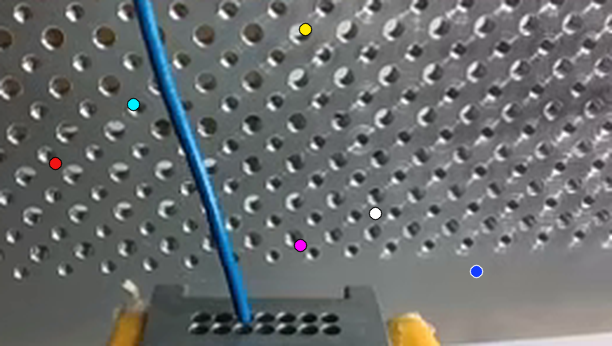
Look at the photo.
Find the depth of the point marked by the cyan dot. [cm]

~30.6 centimeters

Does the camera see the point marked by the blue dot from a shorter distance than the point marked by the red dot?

nope

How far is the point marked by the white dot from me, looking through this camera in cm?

~34.9 centimeters

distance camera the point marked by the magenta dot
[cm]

~35.0 centimeters

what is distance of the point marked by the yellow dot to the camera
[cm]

~30.7 centimeters

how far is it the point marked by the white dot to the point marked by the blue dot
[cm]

~7.1 centimeters

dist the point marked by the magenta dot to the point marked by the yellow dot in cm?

~10.6 centimeters

